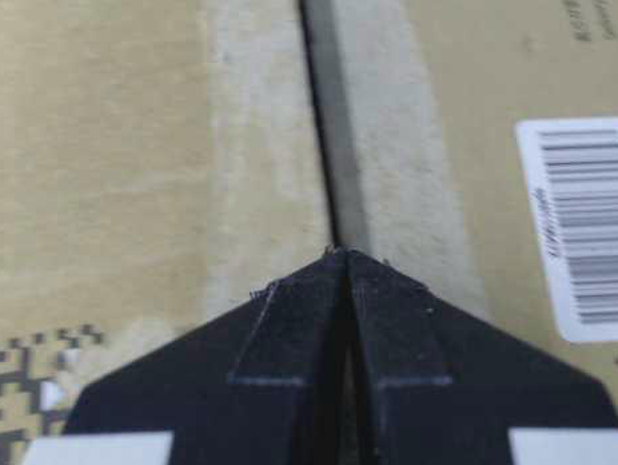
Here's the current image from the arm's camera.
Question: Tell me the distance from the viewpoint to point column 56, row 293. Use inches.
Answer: 6.7 inches.

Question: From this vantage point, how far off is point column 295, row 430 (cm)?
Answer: 8.8 centimeters.

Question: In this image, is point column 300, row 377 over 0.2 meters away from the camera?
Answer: No.

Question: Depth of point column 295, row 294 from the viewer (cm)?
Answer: 13.1 centimeters.

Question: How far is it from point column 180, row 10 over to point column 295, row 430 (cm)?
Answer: 14.1 centimeters.

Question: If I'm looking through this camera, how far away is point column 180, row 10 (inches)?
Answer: 8.1 inches.

